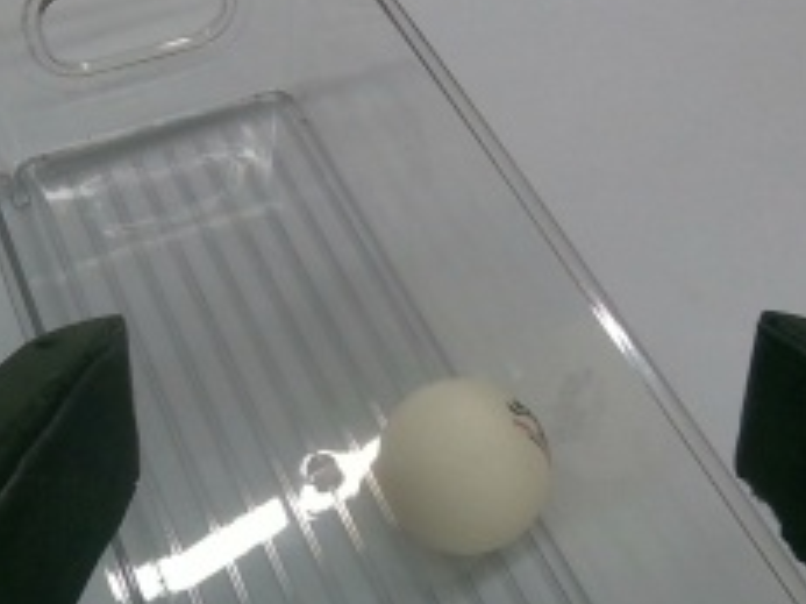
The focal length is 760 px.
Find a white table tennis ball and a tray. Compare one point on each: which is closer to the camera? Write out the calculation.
White table tennis ball: at (462, 452), depth ~ 16.4 cm
Tray: at (252, 190), depth ~ 23.4 cm
Depths: 16.4 < 23.4
Closer to the camera: white table tennis ball
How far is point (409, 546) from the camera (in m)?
0.19
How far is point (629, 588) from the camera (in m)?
0.19
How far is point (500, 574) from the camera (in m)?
0.19
